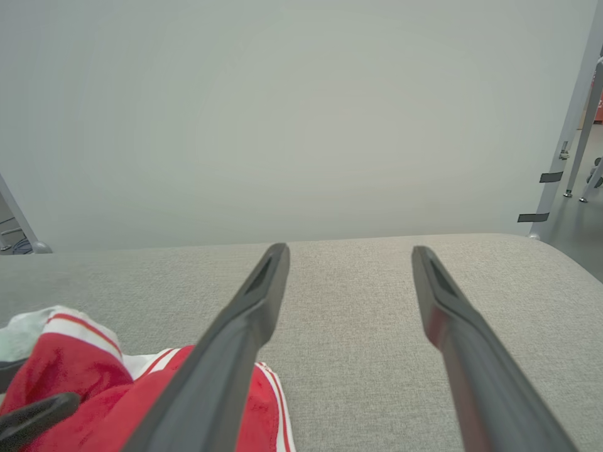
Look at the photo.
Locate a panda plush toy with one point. There isn't a panda plush toy in this view.
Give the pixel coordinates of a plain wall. (251, 125)
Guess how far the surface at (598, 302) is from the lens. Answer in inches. The surface at (598, 302) has a depth from the camera of 11.6 in.
